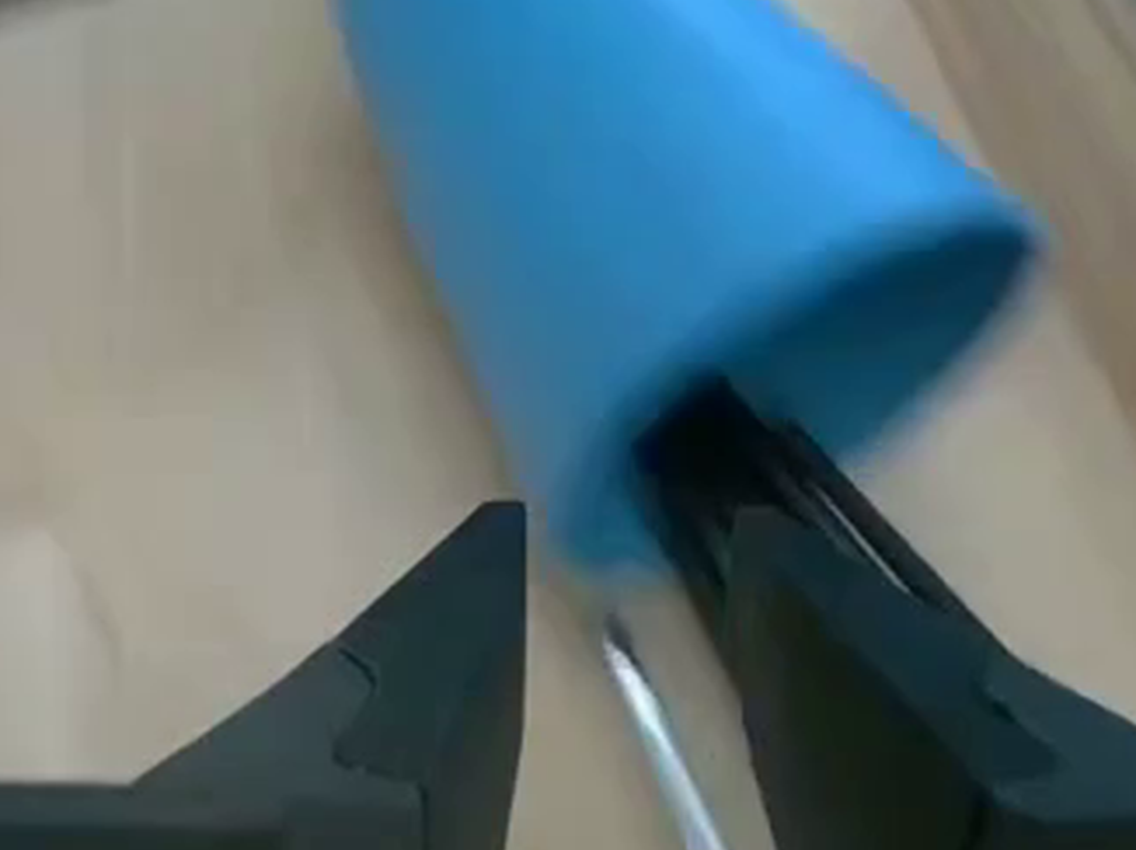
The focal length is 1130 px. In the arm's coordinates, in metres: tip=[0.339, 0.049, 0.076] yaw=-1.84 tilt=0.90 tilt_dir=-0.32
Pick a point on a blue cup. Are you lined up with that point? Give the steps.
Blue cup: pixel (691, 214)
Where the gripper would land, going straight down: (564, 770)
Error right in the image ≈ 0.008 m
Error up in the image ≈ 0.050 m
Image right, in the arm's axes = (cos(yaw), sin(yaw)) = (cos(-1.84), sin(-1.84)) = (-0.266, -0.964)
Image up, in the arm's axes = (-sin(yaw), cos(yaw)) = (0.964, -0.266)
Move = error right · image right + error up · image up = 0.008 · (-0.266, -0.964) + 0.050 · (0.964, -0.266) = (0.046, -0.021) m
Goal = tip + move = (0.339, 0.049) + (0.046, -0.021) = (0.385, 0.028) m
Distance to move = √(0.046² + (-0.021)²) = 0.051 m
Lined up (within 0.02 m)? 0.051 ≥ 0.02, so no
